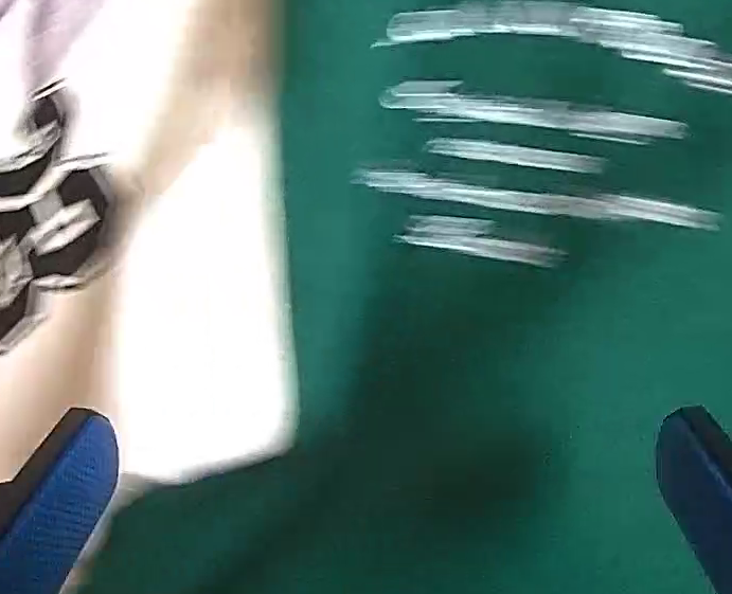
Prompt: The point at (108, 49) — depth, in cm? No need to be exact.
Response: 27 cm

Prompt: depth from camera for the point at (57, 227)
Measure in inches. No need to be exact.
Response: 10 in

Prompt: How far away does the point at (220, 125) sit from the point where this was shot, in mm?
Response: 231 mm

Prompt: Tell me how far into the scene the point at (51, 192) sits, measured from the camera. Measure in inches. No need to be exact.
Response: 10 in

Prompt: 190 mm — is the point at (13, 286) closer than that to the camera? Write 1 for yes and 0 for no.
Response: 0

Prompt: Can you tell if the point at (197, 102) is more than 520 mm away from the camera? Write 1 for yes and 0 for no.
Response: 0

